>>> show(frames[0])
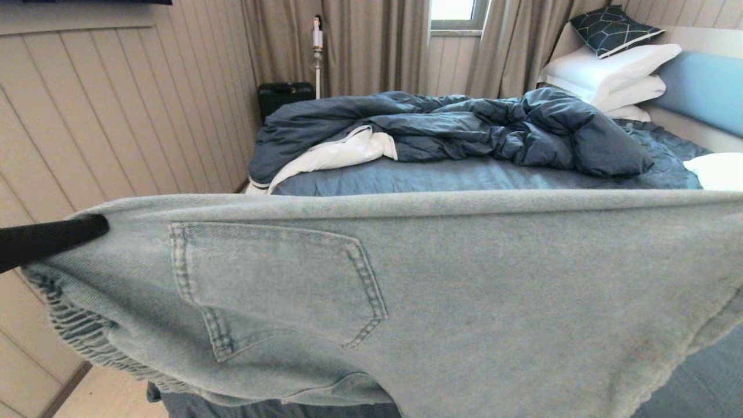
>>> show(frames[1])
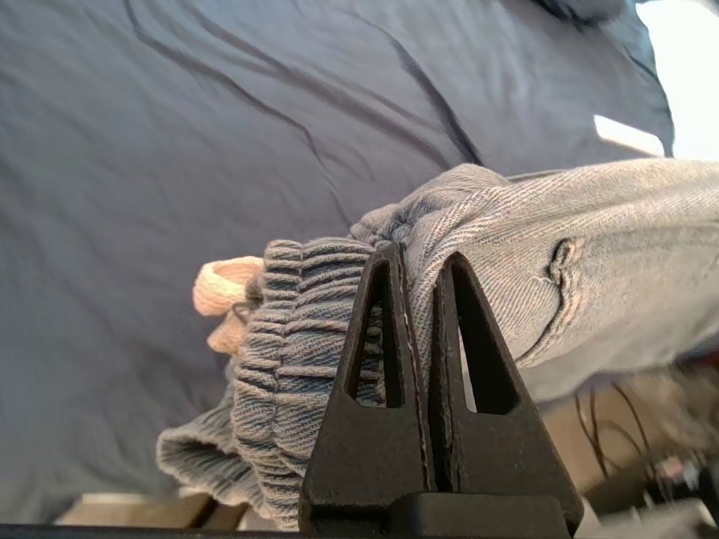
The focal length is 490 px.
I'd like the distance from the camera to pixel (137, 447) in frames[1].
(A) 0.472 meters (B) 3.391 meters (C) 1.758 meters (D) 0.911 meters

A

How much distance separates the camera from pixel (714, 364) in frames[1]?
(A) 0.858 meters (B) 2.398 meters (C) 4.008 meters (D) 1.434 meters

D

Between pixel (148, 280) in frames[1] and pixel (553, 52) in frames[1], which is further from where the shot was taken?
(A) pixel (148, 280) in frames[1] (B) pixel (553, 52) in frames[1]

B

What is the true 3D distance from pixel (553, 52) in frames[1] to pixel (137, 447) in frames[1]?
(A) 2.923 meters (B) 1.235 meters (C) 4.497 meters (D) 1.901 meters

B

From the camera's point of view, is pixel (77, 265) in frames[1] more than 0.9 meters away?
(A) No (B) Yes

A

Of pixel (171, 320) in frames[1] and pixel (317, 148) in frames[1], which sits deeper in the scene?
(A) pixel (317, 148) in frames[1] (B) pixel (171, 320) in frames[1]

A

